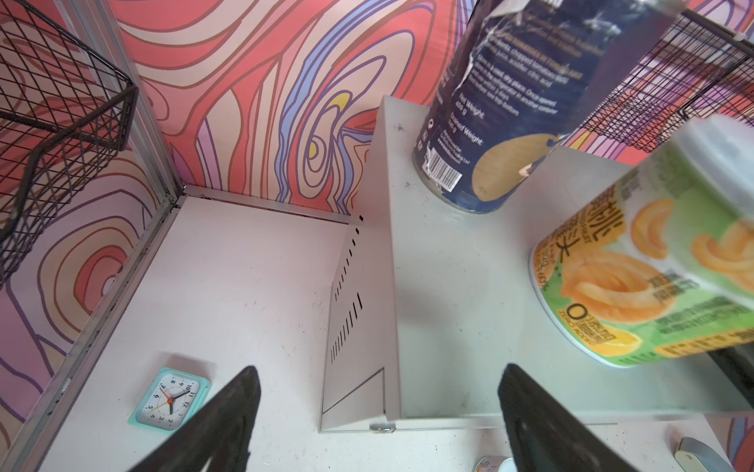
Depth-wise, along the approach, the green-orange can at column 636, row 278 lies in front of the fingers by two centimetres.
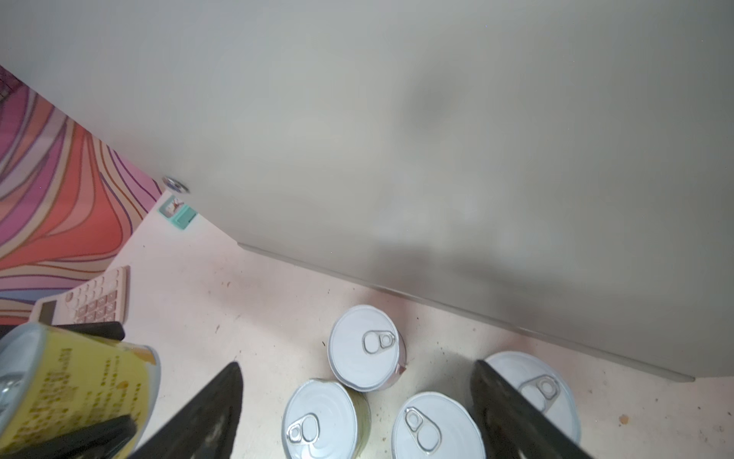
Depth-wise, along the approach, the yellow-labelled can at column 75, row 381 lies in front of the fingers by two centimetres.
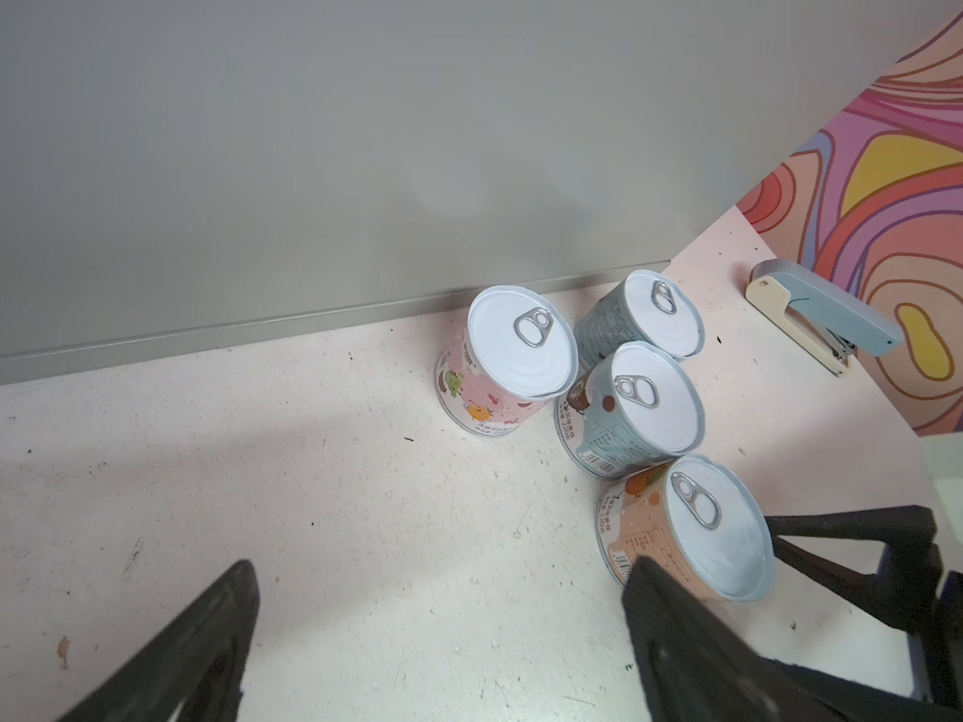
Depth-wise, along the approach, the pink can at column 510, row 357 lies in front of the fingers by fifteen centimetres.
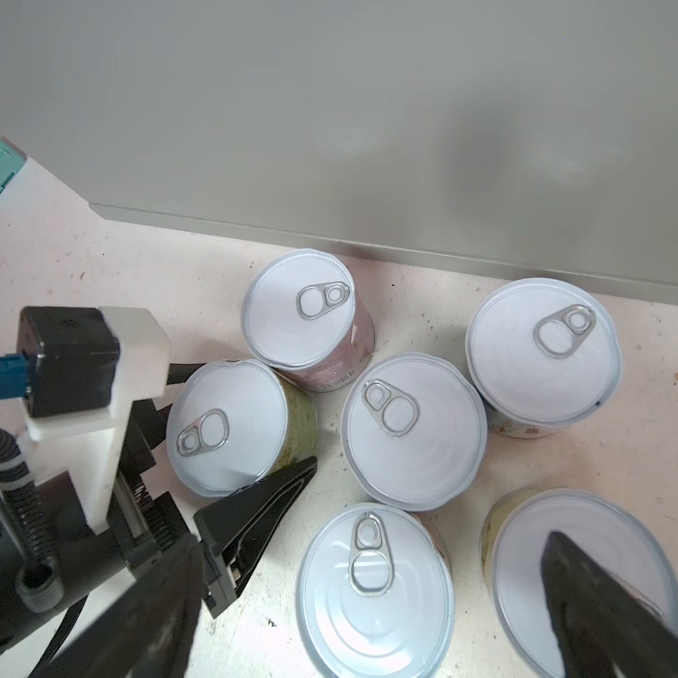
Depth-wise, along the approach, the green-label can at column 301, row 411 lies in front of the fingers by thirteen centimetres.
